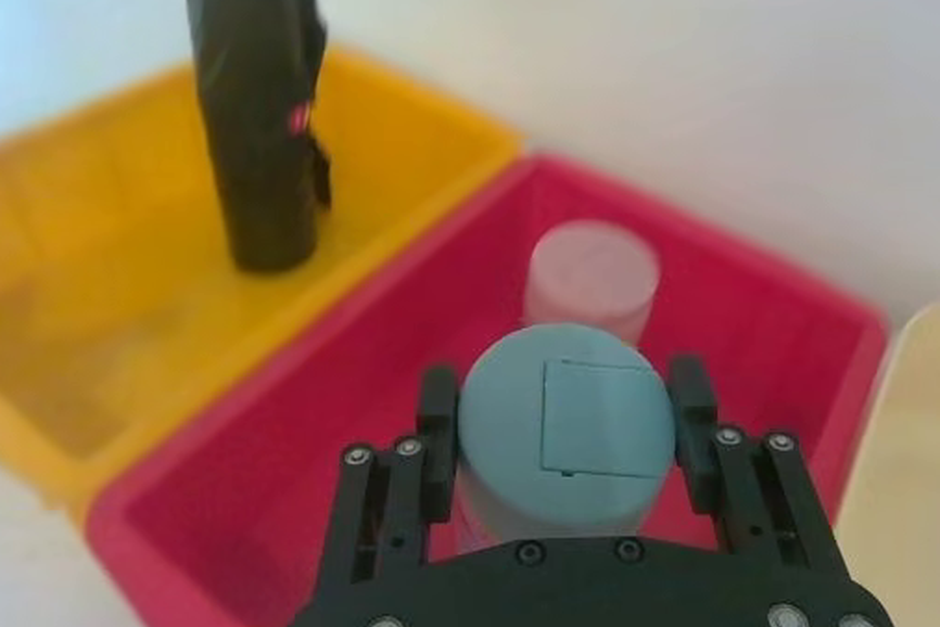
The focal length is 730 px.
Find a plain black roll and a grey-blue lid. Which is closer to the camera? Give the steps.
Plain black roll: at (258, 32), depth ≈ 27.1 cm
Grey-blue lid: at (562, 409), depth ≈ 15.5 cm
Depths: 15.5 < 27.1
Answer: grey-blue lid
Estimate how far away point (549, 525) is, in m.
0.144
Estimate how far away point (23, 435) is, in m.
0.215
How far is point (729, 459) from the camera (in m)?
0.143
